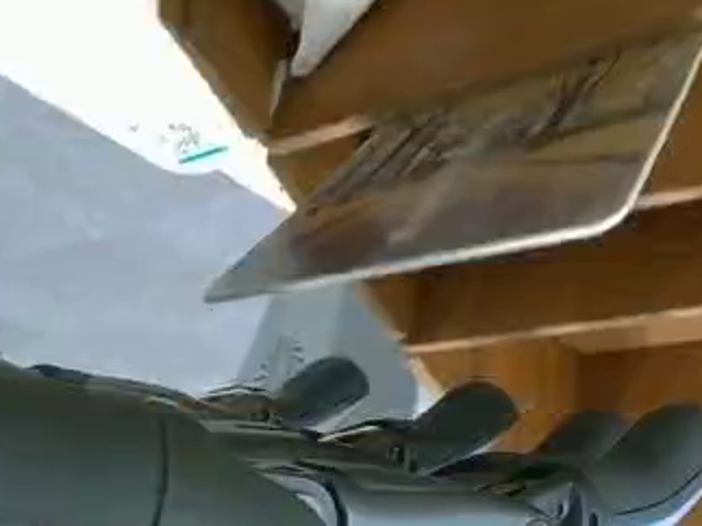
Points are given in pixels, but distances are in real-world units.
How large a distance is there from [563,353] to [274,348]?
117.1 centimetres

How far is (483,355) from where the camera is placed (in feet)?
0.715

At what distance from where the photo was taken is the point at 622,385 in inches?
9.67

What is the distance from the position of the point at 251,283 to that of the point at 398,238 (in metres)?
0.021

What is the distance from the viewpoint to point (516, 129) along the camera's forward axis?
122 mm

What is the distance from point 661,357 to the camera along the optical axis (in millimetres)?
243

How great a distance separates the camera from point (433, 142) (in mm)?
134

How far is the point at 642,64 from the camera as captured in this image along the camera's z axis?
121mm

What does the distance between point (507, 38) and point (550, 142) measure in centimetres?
3.7

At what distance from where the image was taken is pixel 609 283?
17.1cm

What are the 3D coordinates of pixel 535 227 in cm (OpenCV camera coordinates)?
(1.9, -0.4, 9.2)

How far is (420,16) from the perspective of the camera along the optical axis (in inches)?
6.18

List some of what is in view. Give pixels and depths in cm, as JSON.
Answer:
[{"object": "dull patterned card", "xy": [474, 168], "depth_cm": 11.6}]

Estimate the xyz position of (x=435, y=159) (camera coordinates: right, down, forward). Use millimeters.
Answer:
(12, -14, 127)
